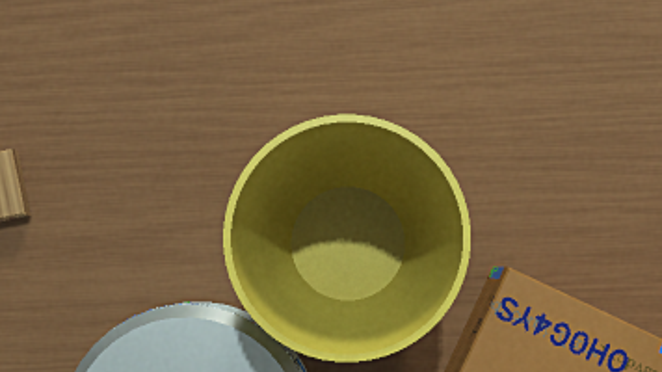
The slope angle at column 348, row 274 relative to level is 0 degrees.
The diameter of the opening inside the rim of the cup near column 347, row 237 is 2.6 inches.
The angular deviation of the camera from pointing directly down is 4 degrees.
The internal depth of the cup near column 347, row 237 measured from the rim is 3.4 inches.
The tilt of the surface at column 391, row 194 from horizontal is 76 degrees.
